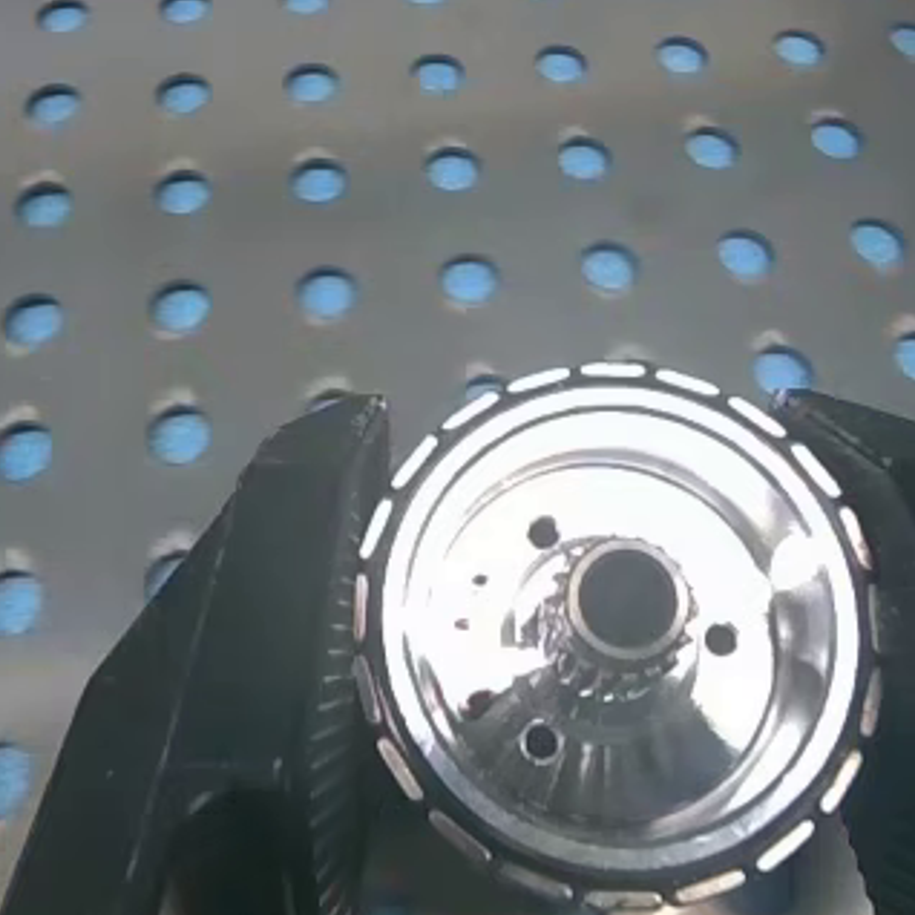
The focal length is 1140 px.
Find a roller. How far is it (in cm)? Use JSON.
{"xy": [617, 631], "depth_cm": 8.4}
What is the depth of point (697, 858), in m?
0.08
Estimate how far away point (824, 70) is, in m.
0.16
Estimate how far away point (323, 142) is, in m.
0.15
